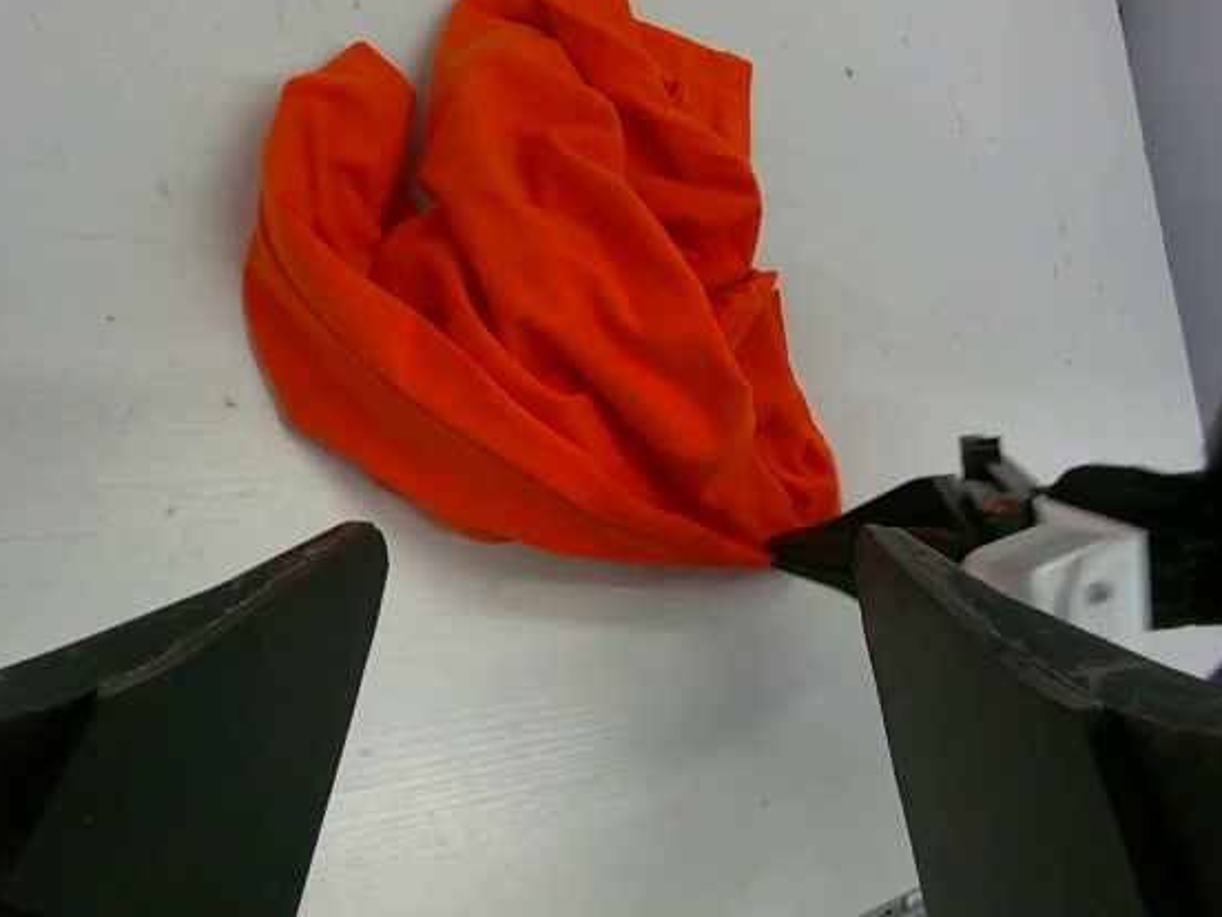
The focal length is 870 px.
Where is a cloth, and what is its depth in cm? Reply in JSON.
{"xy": [547, 351], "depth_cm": 31.6}
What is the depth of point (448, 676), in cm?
34.2
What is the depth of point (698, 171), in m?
0.393
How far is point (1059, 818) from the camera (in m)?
0.075
